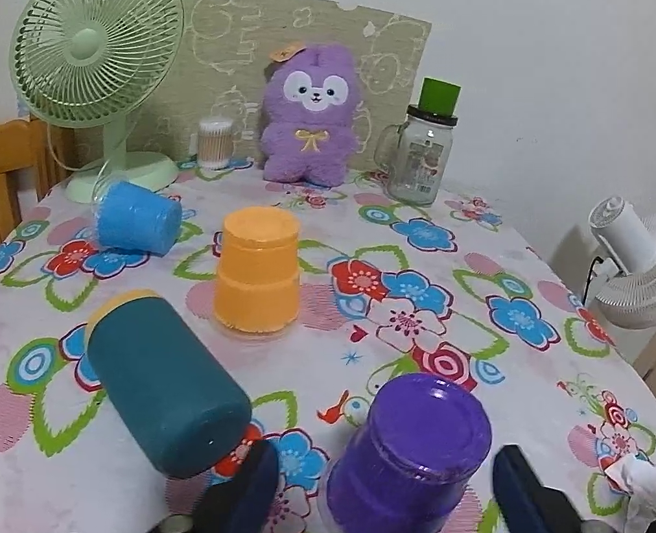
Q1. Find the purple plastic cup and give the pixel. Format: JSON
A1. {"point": [408, 461]}

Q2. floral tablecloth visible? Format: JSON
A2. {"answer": true}

